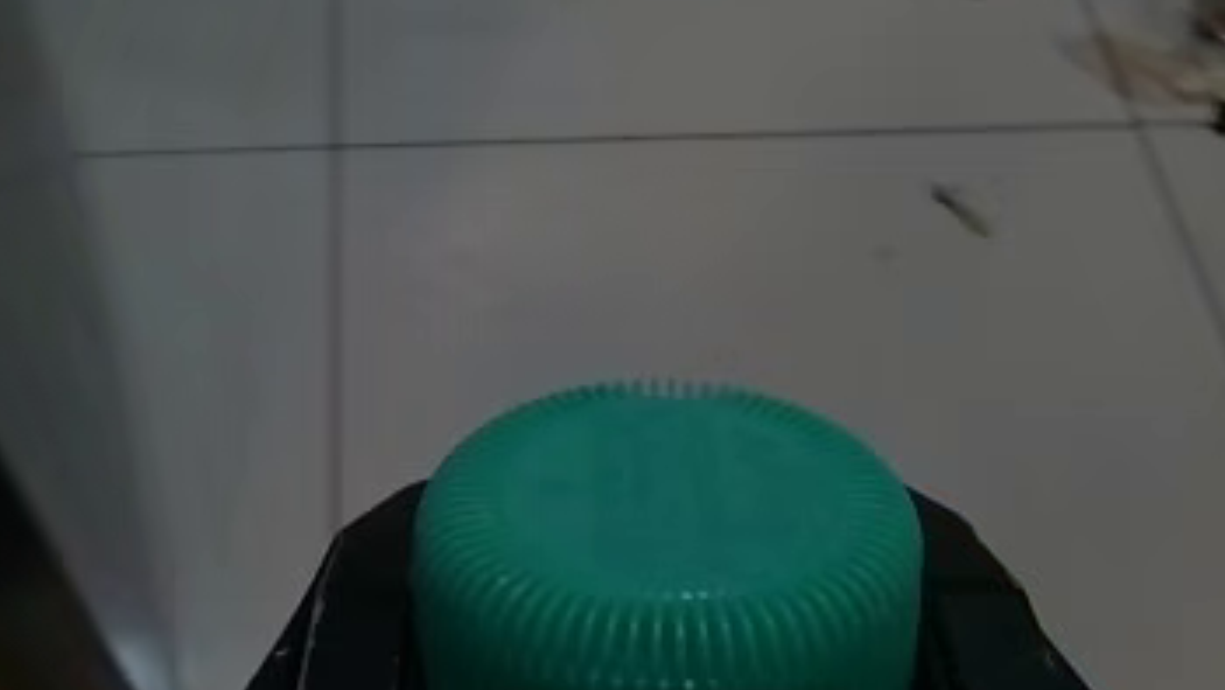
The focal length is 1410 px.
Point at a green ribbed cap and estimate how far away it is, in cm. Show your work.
Pixel: (670, 576)
Edge pixels: (418, 623), (915, 623)
Apparent size = 915 - 418 = 497 px
True size ~ 2.5 cm
Distance from the camera = focal length * true size / apparent size = 1410 * 2.5 / 497 = 7.1 cm
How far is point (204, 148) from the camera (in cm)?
85.6
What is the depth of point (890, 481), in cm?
7.6
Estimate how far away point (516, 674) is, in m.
0.066
